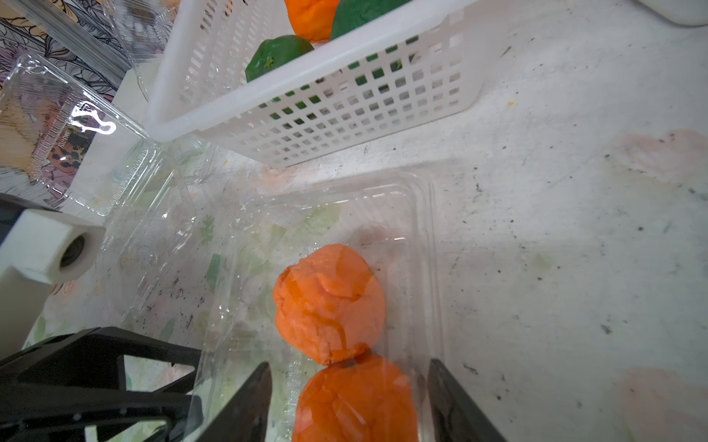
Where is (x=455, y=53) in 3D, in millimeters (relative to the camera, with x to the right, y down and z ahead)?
(60, -90, 136)

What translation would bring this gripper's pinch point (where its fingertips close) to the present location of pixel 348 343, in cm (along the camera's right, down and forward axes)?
(0.0, 0.6, 3.8)

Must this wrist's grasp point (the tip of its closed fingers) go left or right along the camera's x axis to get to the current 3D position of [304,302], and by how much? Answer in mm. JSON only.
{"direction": "left", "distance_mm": 25}

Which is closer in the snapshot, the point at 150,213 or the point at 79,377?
the point at 79,377

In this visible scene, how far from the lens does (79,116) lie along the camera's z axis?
550 mm

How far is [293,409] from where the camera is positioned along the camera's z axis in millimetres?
175

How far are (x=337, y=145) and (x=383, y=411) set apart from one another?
0.184m

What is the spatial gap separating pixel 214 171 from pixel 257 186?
0.265 feet

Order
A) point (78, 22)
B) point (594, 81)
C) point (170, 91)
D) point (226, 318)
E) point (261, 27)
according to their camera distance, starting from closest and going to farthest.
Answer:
1. point (594, 81)
2. point (170, 91)
3. point (226, 318)
4. point (261, 27)
5. point (78, 22)

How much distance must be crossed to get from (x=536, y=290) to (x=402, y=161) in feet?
0.400

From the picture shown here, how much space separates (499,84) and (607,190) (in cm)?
10.1

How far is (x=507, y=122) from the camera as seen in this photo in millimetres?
179

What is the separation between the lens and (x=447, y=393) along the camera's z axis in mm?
76

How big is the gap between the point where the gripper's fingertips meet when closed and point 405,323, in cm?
7.8

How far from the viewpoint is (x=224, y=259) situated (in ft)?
0.814

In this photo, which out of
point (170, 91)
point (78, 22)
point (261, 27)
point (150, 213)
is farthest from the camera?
point (78, 22)

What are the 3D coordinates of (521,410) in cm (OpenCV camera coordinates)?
(9.0, 8.7, 12.8)

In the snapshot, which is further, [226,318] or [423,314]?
[226,318]

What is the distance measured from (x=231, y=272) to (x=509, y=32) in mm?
310

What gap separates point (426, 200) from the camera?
18.4 cm

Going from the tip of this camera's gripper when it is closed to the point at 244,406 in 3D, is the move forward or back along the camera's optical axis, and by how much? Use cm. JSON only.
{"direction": "back", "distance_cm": 2.4}

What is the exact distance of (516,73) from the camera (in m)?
0.188

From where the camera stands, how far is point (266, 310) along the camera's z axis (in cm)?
20.9

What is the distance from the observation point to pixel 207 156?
320mm

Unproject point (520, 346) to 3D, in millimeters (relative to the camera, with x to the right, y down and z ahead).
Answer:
(96, 60, 136)

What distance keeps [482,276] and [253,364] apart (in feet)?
0.592

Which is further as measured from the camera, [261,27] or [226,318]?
[261,27]
